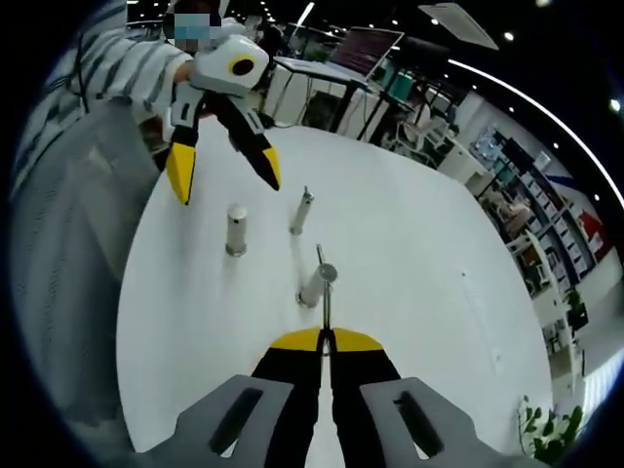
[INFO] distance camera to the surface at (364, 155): 543mm
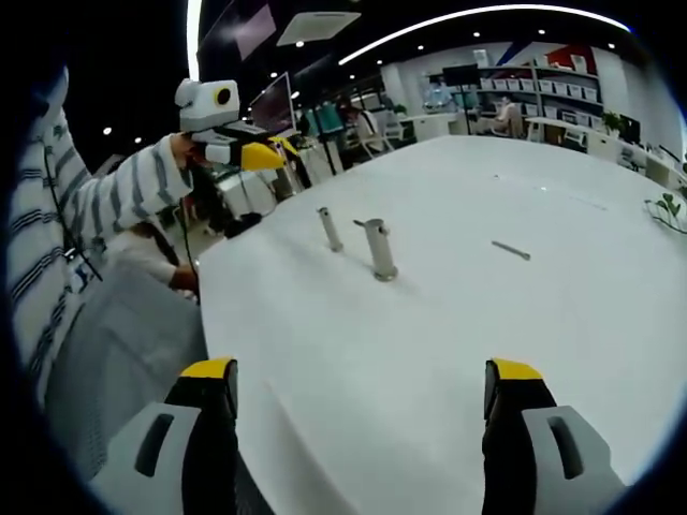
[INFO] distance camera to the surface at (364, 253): 296mm
